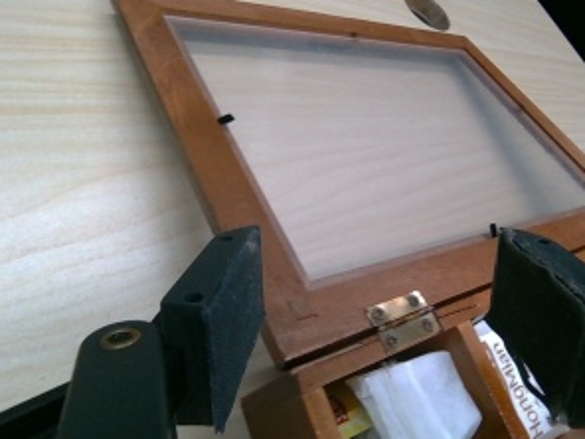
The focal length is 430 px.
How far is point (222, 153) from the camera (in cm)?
15.6
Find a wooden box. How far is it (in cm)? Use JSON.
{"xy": [368, 143], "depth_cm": 25.0}
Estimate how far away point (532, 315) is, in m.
0.082
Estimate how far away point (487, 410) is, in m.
0.140
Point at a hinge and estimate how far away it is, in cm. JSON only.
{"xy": [404, 319], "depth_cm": 13.8}
